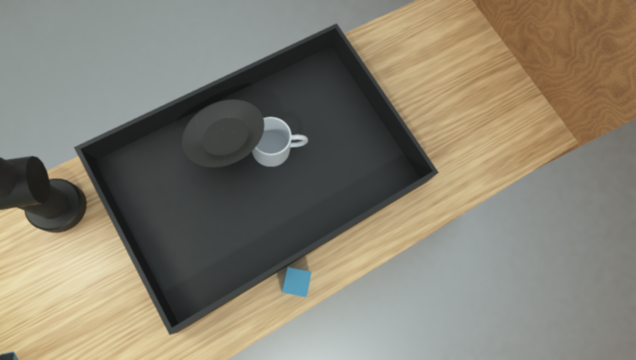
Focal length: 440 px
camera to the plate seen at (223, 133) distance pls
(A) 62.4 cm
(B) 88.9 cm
(B)
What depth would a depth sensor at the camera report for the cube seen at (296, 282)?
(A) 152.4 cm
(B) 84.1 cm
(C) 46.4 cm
(B)
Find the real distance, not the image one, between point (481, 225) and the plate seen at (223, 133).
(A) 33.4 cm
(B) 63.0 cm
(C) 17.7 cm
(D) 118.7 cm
(D)
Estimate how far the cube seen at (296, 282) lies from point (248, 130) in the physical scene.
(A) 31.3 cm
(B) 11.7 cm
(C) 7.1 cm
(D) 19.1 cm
(A)
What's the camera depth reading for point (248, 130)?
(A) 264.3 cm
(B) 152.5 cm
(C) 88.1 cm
(C)
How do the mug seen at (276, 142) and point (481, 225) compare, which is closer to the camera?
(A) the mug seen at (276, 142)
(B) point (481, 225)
(A)
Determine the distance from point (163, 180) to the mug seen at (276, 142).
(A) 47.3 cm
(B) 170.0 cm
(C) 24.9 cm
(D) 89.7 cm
(C)
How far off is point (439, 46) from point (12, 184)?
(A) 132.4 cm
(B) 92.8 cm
(B)
